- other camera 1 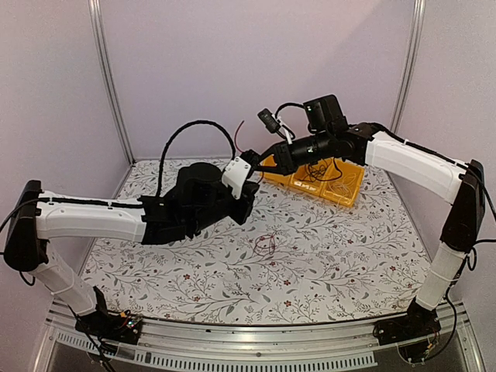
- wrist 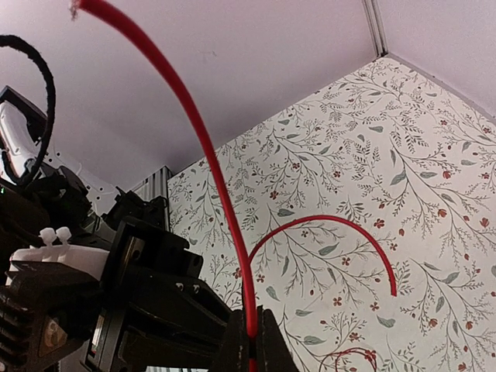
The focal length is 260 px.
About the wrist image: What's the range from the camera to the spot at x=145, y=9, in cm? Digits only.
46.0
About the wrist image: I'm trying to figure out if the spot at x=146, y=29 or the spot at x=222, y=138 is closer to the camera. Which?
spot at x=146, y=29
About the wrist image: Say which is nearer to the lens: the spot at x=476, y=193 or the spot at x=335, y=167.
spot at x=476, y=193
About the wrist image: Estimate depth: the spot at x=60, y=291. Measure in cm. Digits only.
6.9
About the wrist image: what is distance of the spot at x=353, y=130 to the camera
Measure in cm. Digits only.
50.8
